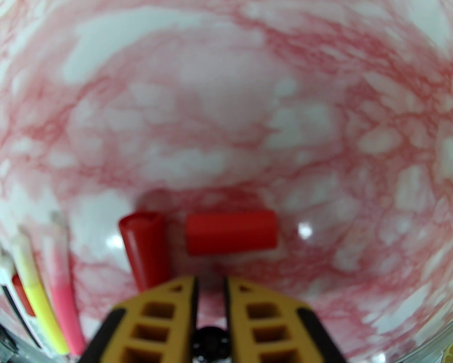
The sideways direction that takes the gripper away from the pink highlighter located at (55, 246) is right.
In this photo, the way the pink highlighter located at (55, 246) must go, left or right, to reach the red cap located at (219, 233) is right.
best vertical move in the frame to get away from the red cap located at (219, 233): down
